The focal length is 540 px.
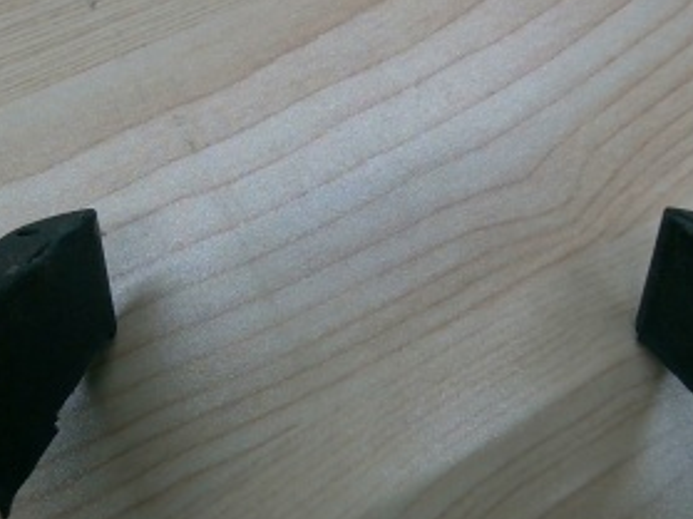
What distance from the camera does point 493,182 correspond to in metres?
0.110

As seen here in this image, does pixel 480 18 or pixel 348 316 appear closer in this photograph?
pixel 348 316

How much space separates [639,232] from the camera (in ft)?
0.362

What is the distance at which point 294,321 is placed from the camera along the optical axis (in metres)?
0.101

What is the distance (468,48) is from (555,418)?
8.1 cm

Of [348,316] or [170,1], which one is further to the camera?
[170,1]

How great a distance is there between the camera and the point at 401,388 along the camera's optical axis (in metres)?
0.099

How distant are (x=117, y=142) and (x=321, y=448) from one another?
0.072 meters

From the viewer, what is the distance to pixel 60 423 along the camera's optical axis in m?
0.094

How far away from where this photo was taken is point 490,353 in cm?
10.2

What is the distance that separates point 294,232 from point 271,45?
4.5cm

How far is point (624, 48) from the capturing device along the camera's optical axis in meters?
0.123

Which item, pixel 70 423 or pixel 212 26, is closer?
pixel 70 423

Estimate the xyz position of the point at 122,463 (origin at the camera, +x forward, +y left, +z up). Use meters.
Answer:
(0.093, 0.039, -0.035)

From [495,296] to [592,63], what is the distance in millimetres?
61

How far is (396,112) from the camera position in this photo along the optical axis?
11.4 centimetres

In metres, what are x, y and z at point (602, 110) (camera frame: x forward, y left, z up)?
(0.117, -0.056, 0.033)

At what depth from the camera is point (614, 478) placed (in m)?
0.097

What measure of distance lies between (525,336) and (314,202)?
0.048 meters

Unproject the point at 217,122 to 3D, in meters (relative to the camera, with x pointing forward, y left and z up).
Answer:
(0.111, 0.027, 0.029)

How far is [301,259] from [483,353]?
3.8 cm
